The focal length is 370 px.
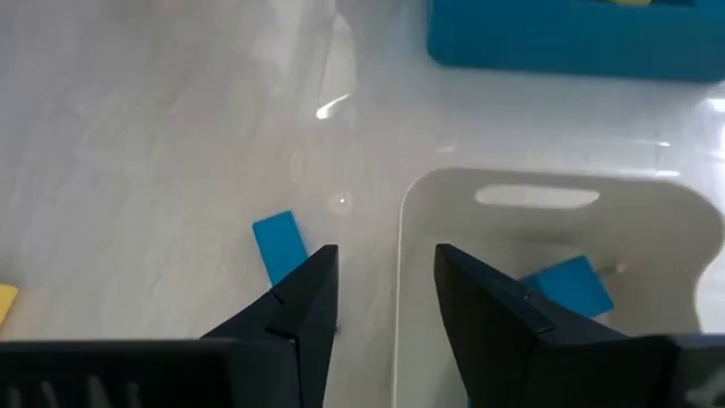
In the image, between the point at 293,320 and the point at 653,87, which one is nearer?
the point at 293,320

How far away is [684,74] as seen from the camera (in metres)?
0.269

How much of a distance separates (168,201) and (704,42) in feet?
1.182

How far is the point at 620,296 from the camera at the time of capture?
19.9 centimetres

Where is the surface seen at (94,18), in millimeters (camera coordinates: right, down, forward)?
(-211, -145, 291)

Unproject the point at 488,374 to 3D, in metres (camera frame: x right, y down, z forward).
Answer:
(0.027, 0.036, 0.076)

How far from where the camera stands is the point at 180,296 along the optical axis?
0.690ft

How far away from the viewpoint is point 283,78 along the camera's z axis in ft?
0.893

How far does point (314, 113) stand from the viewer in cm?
26.1

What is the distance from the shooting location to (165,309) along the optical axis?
0.207m

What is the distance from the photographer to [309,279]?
0.270 feet

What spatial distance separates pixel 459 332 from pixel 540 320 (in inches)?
1.16

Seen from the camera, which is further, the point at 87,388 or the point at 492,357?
the point at 492,357

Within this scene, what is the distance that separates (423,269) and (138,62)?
10.04 inches

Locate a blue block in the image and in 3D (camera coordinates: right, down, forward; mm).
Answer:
(280, 246), at (-44, 25, 207)

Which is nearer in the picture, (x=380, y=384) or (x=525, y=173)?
(x=525, y=173)

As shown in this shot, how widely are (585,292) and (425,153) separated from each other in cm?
12.4

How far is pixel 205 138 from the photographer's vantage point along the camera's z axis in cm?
25.1
